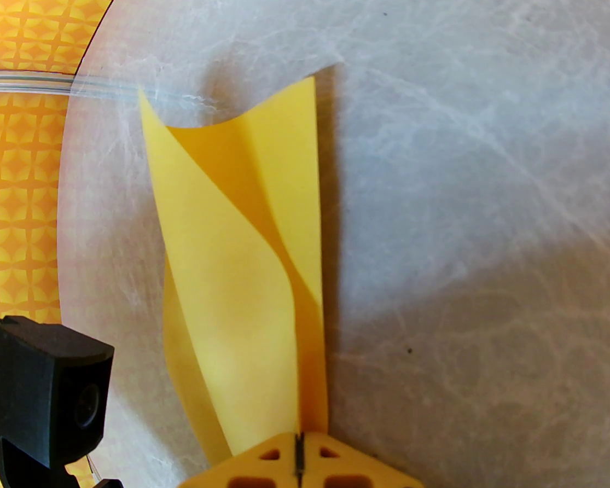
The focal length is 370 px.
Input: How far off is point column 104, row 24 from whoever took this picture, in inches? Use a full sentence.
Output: The distance between the lens and point column 104, row 24 is 13.8in.
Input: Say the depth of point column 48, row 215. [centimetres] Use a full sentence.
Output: Point column 48, row 215 is at a depth of 55.1cm.
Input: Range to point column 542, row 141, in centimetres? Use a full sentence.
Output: Point column 542, row 141 sits 5.2cm from the camera.
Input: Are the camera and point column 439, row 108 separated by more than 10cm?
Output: nope
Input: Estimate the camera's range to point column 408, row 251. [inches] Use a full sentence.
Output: From the lens, point column 408, row 251 is about 2.9in away.
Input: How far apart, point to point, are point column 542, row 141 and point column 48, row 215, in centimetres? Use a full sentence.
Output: The vector from point column 542, row 141 to point column 48, row 215 has a length of 72.0cm.
